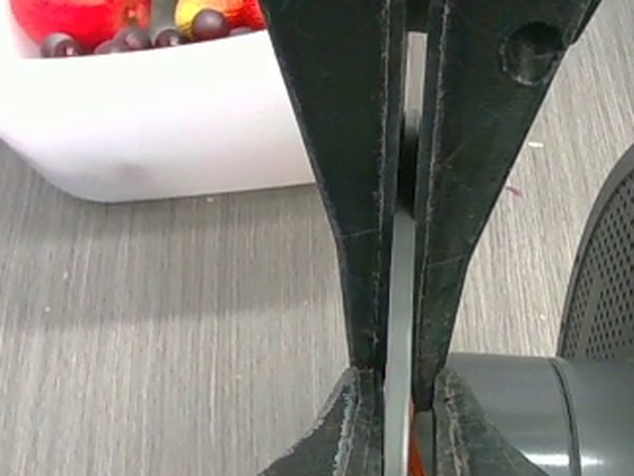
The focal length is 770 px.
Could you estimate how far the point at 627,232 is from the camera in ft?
0.628

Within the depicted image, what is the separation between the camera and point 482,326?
0.398m

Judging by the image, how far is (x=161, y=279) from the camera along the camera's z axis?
446 millimetres

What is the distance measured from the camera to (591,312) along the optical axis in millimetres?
217

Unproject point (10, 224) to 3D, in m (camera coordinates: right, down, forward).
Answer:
(-0.179, -0.007, 0.483)

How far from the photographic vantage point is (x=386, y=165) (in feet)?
0.399

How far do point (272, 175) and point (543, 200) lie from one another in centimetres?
15.3

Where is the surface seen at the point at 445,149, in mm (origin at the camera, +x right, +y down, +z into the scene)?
(19, -13, 116)

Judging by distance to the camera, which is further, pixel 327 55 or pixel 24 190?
pixel 24 190

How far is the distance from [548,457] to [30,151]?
0.346m

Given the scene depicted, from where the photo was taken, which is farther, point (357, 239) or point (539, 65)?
point (357, 239)

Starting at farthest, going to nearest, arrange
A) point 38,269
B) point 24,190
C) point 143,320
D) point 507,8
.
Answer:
point 24,190, point 38,269, point 143,320, point 507,8

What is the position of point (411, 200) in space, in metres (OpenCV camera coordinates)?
(0.016, -0.006, 0.127)

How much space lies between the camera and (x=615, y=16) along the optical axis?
488 millimetres

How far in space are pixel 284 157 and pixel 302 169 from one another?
0.053ft

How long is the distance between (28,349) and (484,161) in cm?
37.6

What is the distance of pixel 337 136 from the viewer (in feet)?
0.391

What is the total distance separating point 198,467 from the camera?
0.387 m

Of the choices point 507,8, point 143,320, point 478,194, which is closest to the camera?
point 507,8

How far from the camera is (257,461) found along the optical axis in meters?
0.383

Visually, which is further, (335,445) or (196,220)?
(196,220)

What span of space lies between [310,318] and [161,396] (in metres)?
0.087
